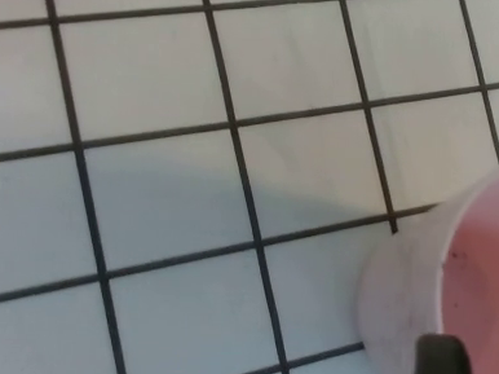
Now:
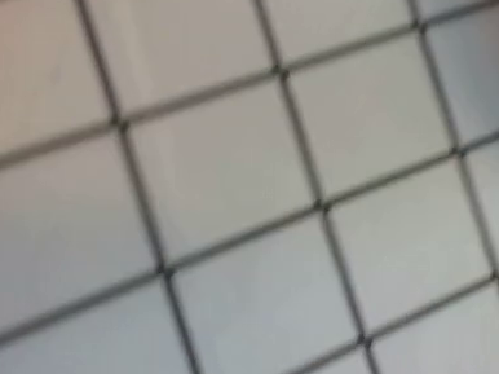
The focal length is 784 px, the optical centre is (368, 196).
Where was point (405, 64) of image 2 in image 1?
out of view
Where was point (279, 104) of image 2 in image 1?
out of view
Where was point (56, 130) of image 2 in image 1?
out of view
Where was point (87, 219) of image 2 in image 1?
out of view
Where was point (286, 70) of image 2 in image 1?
out of view
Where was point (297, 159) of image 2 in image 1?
out of view
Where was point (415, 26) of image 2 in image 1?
out of view
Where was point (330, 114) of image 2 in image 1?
out of view
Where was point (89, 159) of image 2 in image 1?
out of view
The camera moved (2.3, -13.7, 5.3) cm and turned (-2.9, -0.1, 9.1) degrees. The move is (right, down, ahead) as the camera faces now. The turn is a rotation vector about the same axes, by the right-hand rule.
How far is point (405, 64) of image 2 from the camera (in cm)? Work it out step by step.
Same point in image 1: out of view, so can't triangulate
Depth by eye ≈ 27.6 cm
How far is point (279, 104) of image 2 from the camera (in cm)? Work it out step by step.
Same point in image 1: out of view, so can't triangulate
Depth by eye ≈ 26.0 cm
